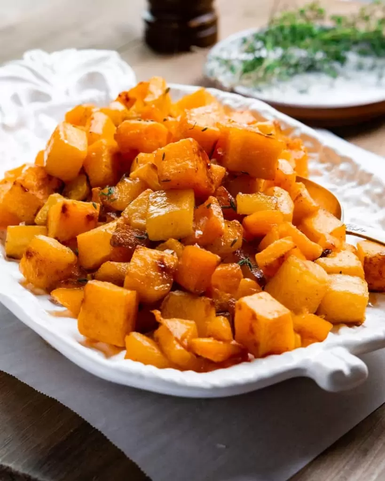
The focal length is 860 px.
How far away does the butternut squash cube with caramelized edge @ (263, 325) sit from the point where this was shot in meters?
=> 0.332 metres
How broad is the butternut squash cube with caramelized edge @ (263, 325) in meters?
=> 0.023 metres
